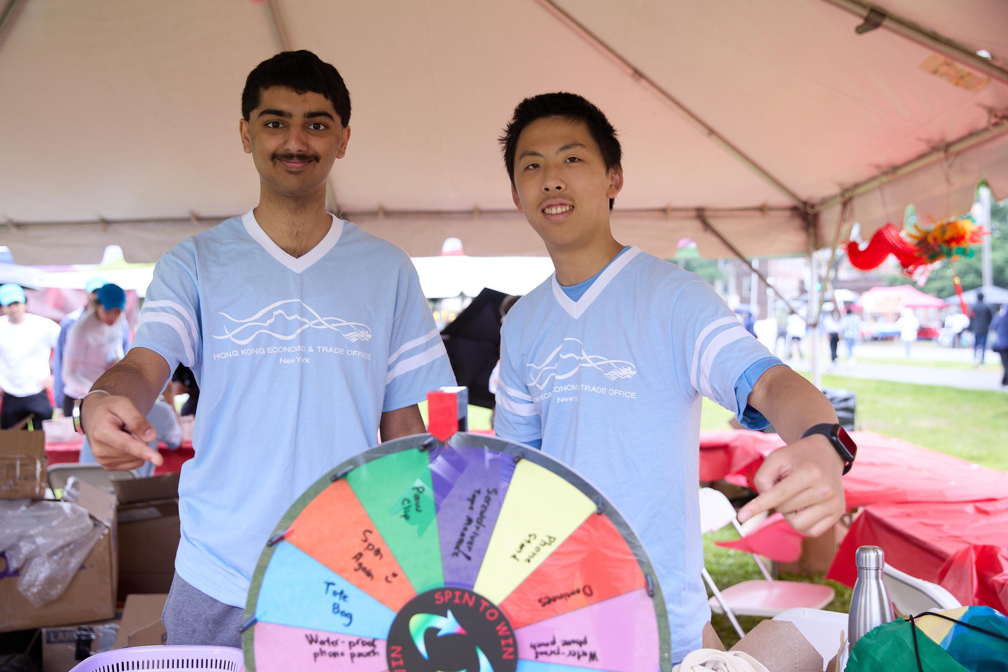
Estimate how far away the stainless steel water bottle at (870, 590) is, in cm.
99.4
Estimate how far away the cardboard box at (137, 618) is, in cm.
219.9
